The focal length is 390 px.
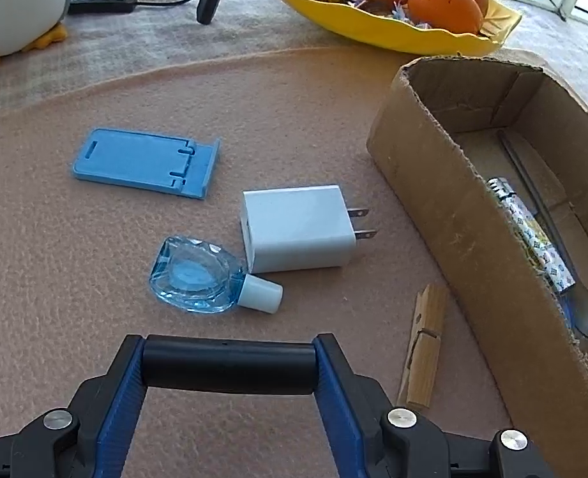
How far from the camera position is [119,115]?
213mm

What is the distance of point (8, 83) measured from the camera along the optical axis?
218 millimetres

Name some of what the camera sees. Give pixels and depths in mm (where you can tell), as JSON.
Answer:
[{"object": "blue phone stand", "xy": [147, 163], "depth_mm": 193}, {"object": "blue clear bottle", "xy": [203, 282]}, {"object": "white charger", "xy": [297, 230], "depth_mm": 167}, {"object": "black cylinder", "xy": [228, 367], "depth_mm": 106}, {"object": "wooden clothespin", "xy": [424, 346], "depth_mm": 162}, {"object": "cardboard box", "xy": [481, 239], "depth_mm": 155}]

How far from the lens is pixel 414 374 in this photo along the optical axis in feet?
0.51

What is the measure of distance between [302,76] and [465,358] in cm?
20.8

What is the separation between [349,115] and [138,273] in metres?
0.17

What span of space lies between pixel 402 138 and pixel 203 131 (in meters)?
0.11

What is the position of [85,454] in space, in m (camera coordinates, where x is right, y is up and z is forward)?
(-0.040, -0.044, 0.062)

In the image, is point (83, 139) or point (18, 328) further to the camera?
point (83, 139)

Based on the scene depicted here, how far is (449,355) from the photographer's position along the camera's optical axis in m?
0.17

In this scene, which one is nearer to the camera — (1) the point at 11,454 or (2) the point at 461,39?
(1) the point at 11,454

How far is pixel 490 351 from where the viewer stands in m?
0.17

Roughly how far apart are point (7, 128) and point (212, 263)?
17.0cm

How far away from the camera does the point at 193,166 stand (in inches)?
7.84

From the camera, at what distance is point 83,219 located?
6.82 inches

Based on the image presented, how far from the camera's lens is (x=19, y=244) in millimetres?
158

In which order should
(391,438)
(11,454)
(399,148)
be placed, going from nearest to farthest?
(11,454) < (391,438) < (399,148)

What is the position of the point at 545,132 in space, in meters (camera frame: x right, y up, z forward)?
(0.200, 0.081, 0.254)
